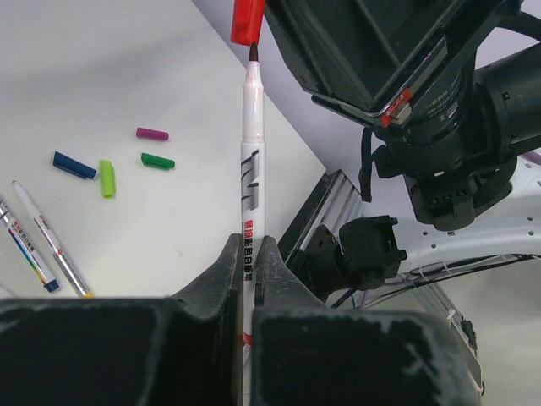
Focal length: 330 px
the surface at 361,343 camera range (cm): 3
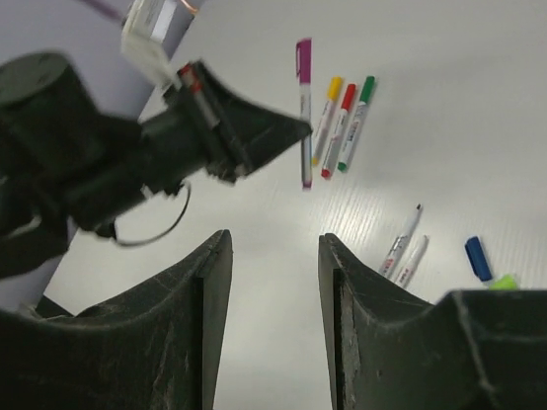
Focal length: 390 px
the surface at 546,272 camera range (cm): 33
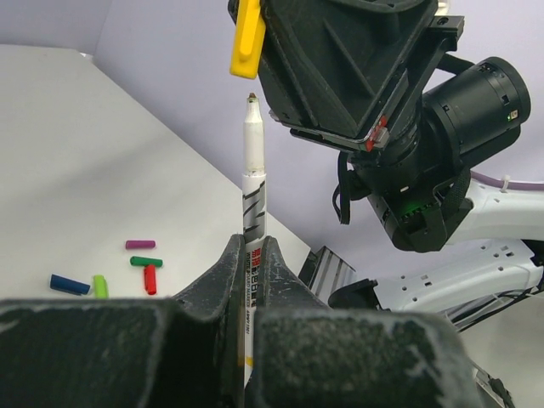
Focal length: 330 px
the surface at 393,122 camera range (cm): 18
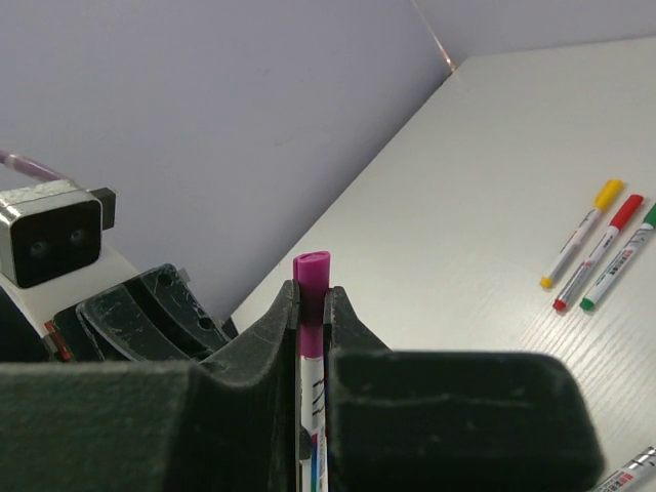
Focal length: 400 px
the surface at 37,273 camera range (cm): 19
